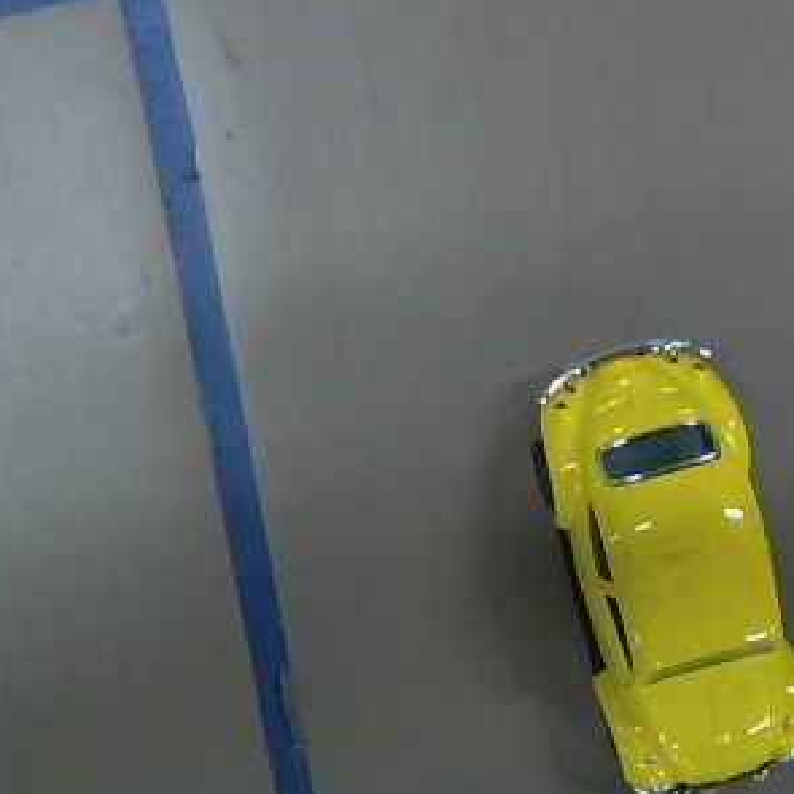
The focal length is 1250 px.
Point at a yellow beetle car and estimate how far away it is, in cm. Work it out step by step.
Pixel: (644, 440)
Opposite edges: (615, 355), (728, 779)
Size in the image = √((728 − 615)² + (779 − 355)²) = 439 px
Physical size ≈ 10.5 cm
Depth = focal length × physical size / size in the image = 1250 × 10.5 / 439 = 29.9 cm
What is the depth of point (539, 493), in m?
0.31
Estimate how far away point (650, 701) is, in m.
0.29
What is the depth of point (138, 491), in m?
0.32
